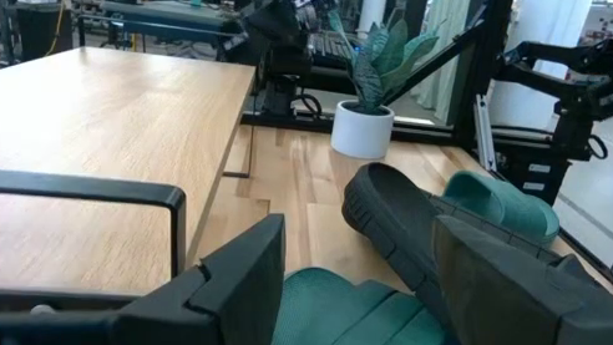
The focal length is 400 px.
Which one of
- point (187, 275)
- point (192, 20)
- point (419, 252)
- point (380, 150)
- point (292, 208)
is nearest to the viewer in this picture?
point (187, 275)

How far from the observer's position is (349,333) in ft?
0.789

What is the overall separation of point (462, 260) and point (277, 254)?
0.132 feet

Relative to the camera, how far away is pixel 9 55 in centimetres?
358.3

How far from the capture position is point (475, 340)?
0.082 meters

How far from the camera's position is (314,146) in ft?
2.217

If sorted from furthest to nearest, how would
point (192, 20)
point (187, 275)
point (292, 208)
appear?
point (192, 20)
point (292, 208)
point (187, 275)

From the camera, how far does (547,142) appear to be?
80.5 cm

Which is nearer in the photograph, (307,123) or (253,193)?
(253,193)

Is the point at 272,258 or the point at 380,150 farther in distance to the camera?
the point at 380,150

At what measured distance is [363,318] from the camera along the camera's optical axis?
251 mm

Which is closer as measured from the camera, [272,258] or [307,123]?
[272,258]

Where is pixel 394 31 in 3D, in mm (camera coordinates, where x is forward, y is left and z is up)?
(606, -135, 216)

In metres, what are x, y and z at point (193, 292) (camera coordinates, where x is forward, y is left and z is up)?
(0.065, 0.018, -0.019)

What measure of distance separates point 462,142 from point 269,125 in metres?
0.381

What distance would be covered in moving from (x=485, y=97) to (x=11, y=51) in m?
4.198

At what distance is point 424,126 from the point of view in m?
0.818

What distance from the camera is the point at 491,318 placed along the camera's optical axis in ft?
0.247

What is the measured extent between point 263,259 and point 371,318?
0.627 ft

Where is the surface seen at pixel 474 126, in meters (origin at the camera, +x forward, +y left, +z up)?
(0.767, -0.326, 0.090)

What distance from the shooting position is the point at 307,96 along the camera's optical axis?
77.6 cm

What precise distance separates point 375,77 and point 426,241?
0.428 m

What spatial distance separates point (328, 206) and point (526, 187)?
1.728ft
